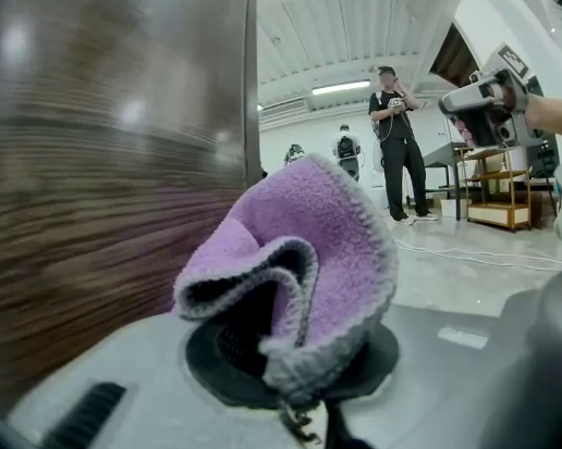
- camera depth of point column 326, row 131: 3.97 metres
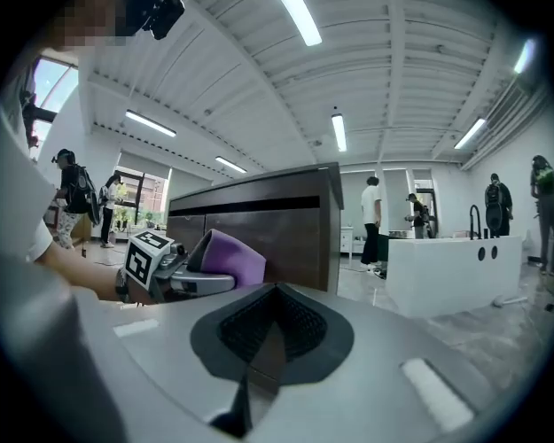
- camera depth of point column 368, row 295: 1.13 metres
